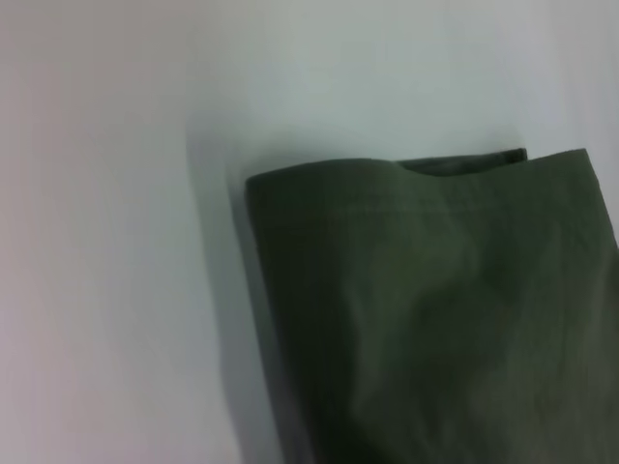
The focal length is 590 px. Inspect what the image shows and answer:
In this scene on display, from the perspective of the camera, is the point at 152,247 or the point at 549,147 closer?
the point at 152,247

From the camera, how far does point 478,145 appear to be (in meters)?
0.34

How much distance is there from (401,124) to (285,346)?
13.4cm

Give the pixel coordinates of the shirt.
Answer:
[426, 309]

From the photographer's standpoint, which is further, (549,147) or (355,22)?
(549,147)

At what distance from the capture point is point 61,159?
0.505 ft

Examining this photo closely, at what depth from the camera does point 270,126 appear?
21.3cm

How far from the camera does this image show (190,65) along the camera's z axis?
19.3 centimetres

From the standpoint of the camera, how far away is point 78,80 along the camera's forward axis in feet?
0.54

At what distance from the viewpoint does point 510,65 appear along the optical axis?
397 mm

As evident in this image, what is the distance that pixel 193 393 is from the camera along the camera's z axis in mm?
169

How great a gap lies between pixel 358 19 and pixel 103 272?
0.17 m

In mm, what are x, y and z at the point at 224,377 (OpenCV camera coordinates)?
(-23, 42, 177)

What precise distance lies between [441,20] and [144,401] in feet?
0.88

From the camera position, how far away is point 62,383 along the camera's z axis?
0.14m

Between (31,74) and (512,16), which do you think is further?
(512,16)

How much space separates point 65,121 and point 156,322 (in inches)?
2.33

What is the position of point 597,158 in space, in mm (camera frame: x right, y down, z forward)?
(252, -67, 511)
